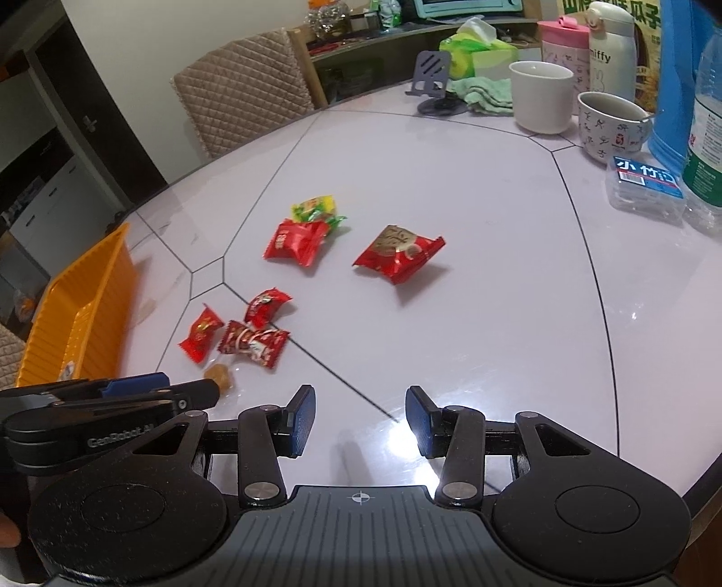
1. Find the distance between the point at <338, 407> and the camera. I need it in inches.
about 8.7 in
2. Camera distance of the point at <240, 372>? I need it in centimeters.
about 26.0 cm
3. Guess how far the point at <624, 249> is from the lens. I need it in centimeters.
about 22.2 cm
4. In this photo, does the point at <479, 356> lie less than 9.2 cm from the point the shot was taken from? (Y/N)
N
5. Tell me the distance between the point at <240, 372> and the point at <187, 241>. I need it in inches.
about 9.9 in
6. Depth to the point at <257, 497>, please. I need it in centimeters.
about 5.5 cm
